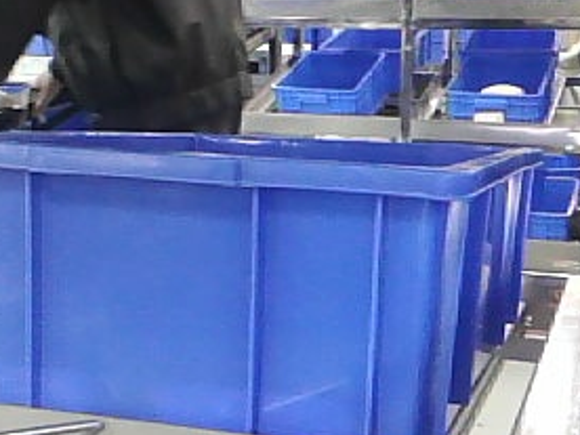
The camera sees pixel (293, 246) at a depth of 53 centimetres.
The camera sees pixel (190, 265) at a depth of 55 centimetres.
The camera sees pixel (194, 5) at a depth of 146 centimetres.
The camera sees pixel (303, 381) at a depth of 54 centimetres.
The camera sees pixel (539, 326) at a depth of 95 centimetres.
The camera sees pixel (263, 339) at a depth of 54 centimetres.
